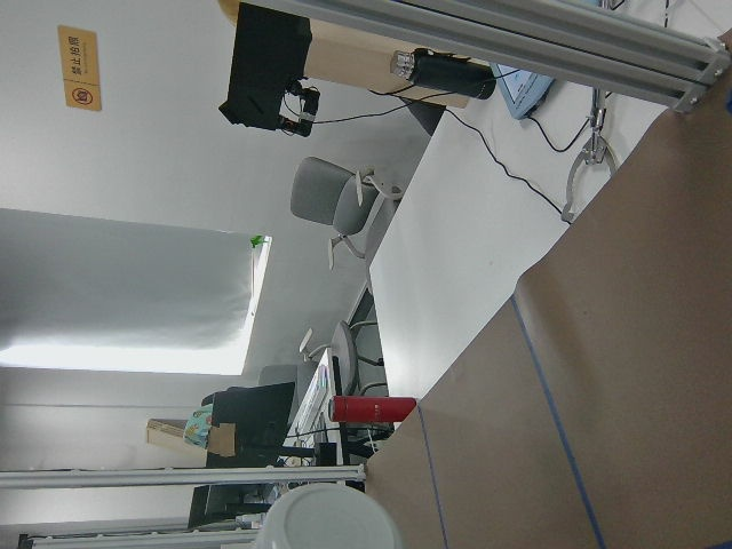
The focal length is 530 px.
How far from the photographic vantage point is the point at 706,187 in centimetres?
52.7

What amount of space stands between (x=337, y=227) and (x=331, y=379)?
0.911 m

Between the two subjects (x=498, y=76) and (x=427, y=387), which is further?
(x=427, y=387)

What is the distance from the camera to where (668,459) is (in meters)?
0.543

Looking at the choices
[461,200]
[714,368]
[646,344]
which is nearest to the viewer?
[714,368]

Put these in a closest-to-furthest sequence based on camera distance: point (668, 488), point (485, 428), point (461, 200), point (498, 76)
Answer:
point (668, 488)
point (485, 428)
point (498, 76)
point (461, 200)

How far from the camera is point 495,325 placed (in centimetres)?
87.2

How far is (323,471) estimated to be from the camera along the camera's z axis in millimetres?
1355

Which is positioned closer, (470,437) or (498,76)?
(470,437)

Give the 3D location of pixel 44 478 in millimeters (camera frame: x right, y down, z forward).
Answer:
(-712, 453, 1159)

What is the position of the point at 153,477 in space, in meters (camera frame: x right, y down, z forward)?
(-0.498, 0.477, 1.231)

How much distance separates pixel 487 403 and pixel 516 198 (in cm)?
40.3

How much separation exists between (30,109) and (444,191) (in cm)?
222.8

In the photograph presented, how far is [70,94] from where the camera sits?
2.478 m

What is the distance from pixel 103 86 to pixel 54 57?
0.220 metres

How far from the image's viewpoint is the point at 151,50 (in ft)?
7.772

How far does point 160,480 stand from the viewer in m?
1.235

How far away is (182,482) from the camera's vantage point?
1.250m

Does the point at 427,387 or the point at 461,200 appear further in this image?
the point at 427,387

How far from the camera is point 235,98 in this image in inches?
45.64

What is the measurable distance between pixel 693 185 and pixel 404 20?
34.3 centimetres

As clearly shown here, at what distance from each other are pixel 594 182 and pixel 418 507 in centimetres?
72.2

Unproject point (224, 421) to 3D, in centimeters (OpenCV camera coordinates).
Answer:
(-57.3, 59.8, 212.5)
